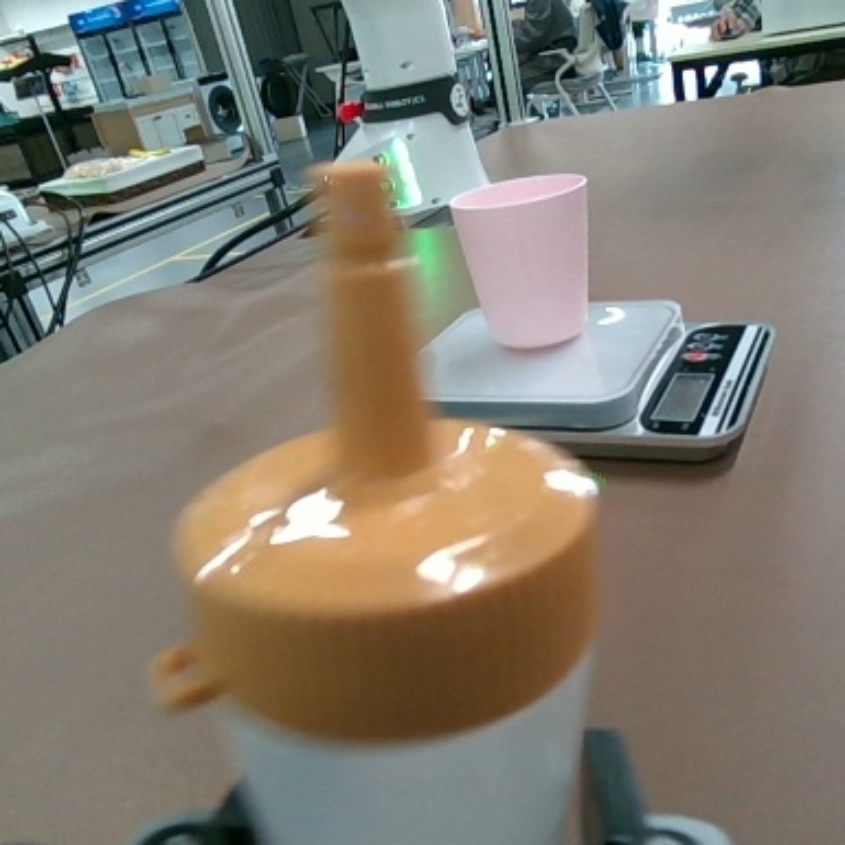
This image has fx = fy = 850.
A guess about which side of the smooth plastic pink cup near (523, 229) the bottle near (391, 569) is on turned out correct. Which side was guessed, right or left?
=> left
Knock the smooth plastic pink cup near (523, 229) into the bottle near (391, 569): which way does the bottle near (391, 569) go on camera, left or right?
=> left
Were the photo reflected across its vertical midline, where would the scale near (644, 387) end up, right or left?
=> left
